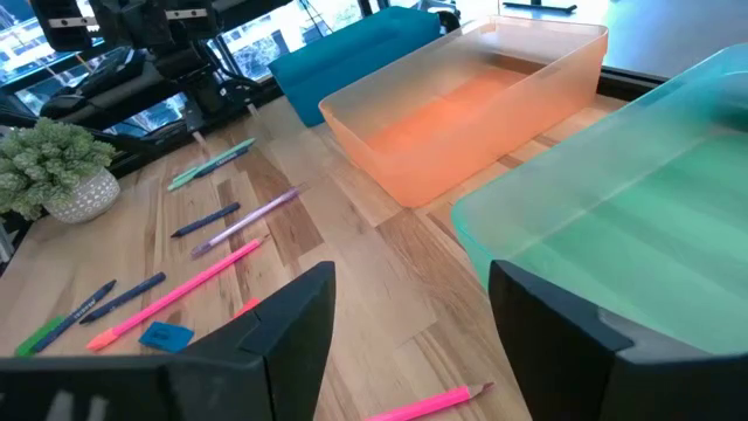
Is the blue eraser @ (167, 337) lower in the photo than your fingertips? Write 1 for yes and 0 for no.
1
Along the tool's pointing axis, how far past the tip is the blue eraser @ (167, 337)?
16.5 centimeters
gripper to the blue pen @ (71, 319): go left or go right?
left
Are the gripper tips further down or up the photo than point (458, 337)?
up
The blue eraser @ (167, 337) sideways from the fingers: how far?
19.3 centimeters left
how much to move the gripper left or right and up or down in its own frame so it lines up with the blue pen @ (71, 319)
33.0 centimeters left, then 18.4 centimeters down
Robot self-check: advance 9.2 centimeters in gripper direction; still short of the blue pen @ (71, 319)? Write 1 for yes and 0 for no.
1
